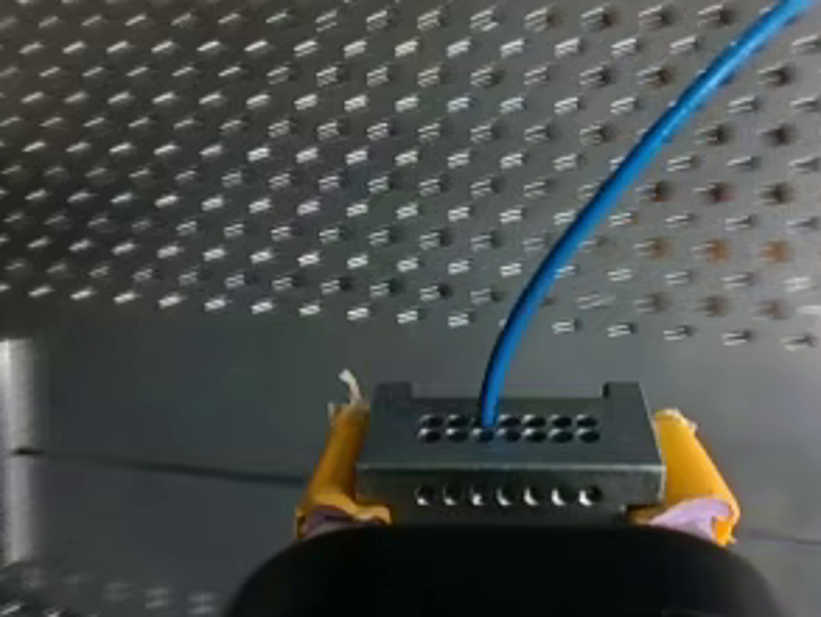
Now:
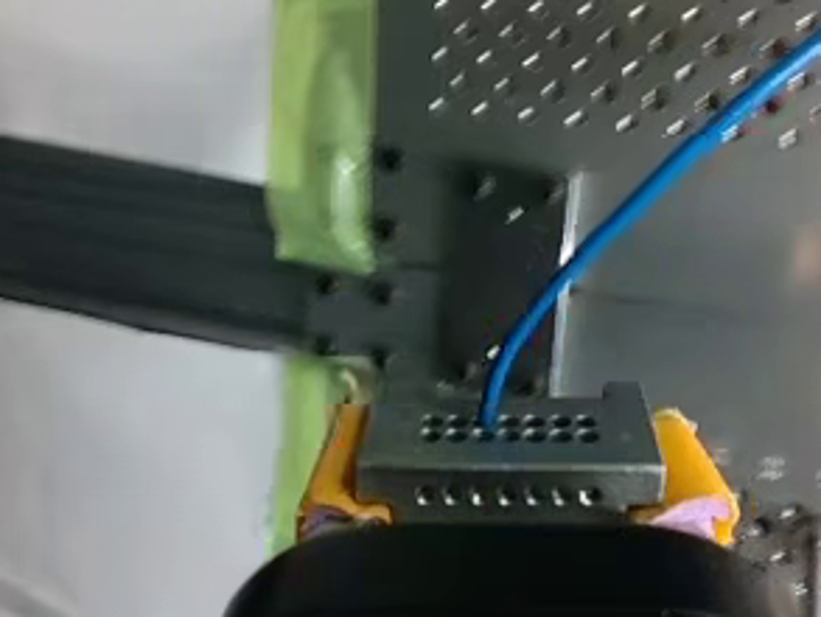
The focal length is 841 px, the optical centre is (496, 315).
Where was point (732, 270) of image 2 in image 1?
[140, 422]
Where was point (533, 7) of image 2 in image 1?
out of view
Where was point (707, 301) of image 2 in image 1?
[124, 452]
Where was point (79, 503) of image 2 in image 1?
out of view
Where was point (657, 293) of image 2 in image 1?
[82, 448]
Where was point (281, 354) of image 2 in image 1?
out of view
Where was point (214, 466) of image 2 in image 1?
out of view
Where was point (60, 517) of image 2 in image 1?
out of view
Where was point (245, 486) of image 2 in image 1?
out of view
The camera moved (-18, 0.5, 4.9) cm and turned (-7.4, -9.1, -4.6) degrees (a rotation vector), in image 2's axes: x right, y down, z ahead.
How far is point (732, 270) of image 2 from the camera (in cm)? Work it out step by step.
In image 1: (140, 422)
Lens distortion: small
Corrected for the turn = (140, 422) rotated by (7.4, 9.1, 4.6) degrees = (288, 288)
Parallax in x = 288 − 732 = -444 px
Pixels from centre = 288 − 496 = -208 px
Depth = (focal length × move right − pixels from centre × move ahead) ÷ parallax = (841 × (-18) − (-208) × 4.9) ÷ (-444) = (-15138 − (-1019.2)) ÷ (-444) = -14118.8 ÷ (-444) = 31.8 cm
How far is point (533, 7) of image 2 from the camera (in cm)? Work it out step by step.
In image 1: out of view, so can't triangulate
Depth ≈ 33.0 cm
